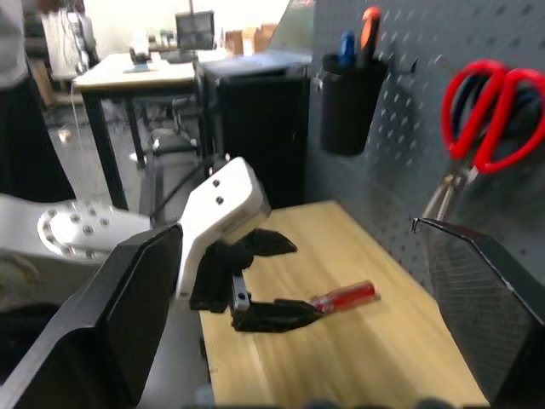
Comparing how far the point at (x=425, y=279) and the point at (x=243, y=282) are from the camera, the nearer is the point at (x=243, y=282).
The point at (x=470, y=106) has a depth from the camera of 299 millimetres.
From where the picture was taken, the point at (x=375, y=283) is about 451 millimetres away.
